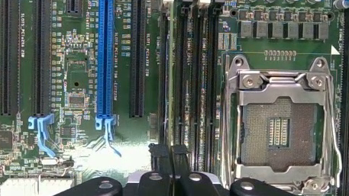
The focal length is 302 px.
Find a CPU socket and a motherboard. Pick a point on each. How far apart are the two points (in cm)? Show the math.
CPU socket: pixel (280, 129), depth: about 20.2 cm
Motherboard: pixel (73, 80), depth: about 19.8 cm
Offset across the image: about 14.2 cm
Depth offset = 20.2 - 19.8 = 0.4 cm
Total distance = sqrt(offset across the image^2 + depth offset^2) = sqrt(14.2^2 + 0.4^2) = 14.2 cm
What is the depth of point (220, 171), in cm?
20.2
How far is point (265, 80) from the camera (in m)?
0.198
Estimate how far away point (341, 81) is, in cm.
20.6
